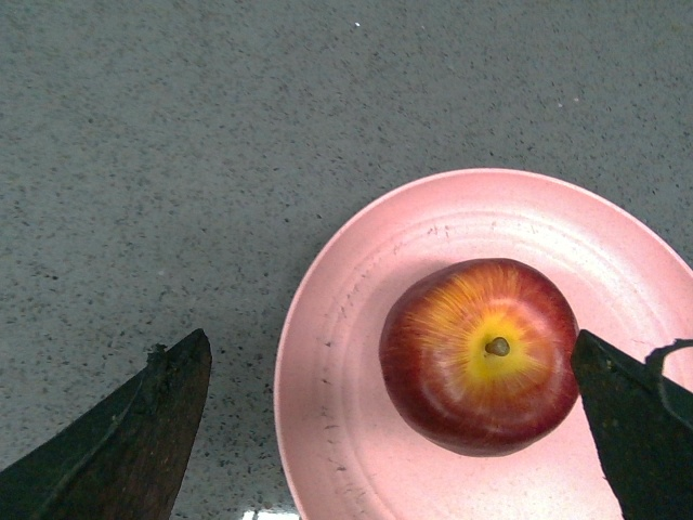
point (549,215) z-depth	24.3 centimeters
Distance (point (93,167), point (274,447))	19.1 centimeters
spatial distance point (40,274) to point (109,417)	20.2 centimeters
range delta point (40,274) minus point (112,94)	-4.5 centimeters
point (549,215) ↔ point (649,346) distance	8.7 centimeters
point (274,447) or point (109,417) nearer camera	point (109,417)
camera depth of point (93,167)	25.3 centimeters
